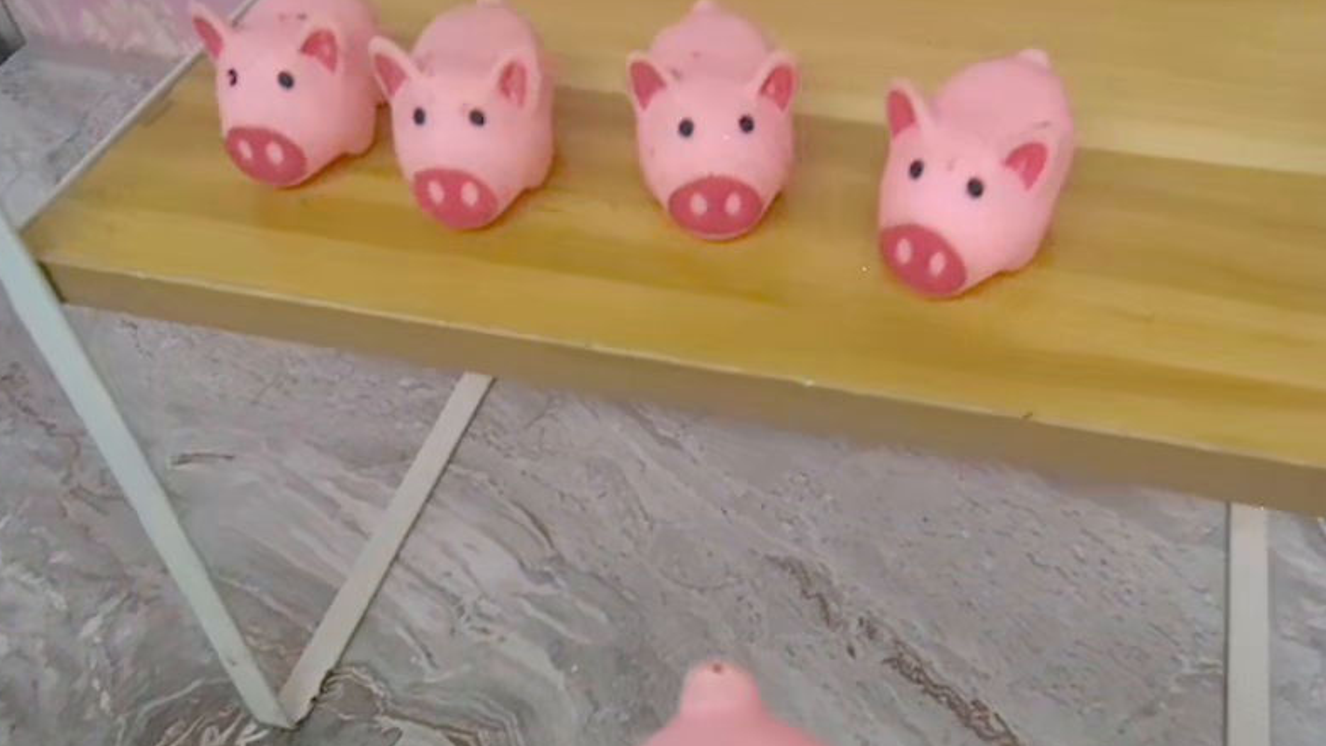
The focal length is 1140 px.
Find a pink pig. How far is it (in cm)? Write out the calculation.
Pixel: (977, 165)
Endpoints: (950, 78), (998, 274)
Apparent size = √((998 - 950)² + (274 - 78)²) = 202 px
True size ≈ 3.4 cm
Depth = focal length × true size / apparent size = 1140 × 3.4 / 202 = 19.2 cm
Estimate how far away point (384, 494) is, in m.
0.412
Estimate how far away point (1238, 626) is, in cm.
36.1
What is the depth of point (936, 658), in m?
0.359
